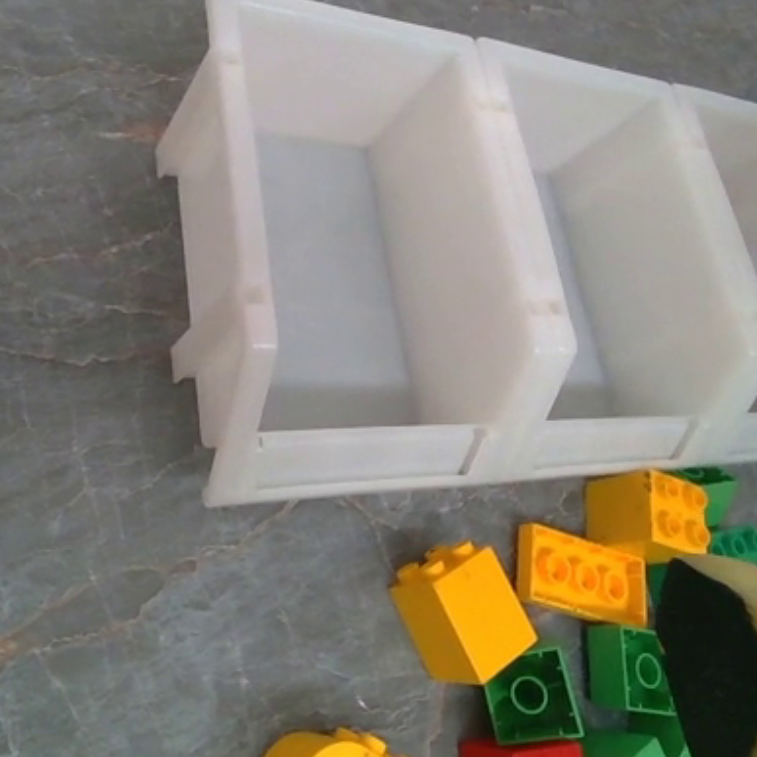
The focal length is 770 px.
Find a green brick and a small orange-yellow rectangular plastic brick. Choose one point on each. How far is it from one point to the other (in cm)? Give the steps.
Green brick: pixel (533, 703), depth ≈ 29.1 cm
Small orange-yellow rectangular plastic brick: pixel (466, 623), depth ≈ 27.6 cm
Offset in the image plane ≈ 4.7 cm
Depth offset = 29.1 - 27.6 = 1.5 cm
Distance = √(offset in the image plane² + depth offset²) = √(4.7² + 1.5²) = 4.9 cm
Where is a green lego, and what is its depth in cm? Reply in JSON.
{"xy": [718, 486], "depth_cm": 36.0}
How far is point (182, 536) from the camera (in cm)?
27.8
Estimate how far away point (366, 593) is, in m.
0.300
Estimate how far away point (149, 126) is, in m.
0.337
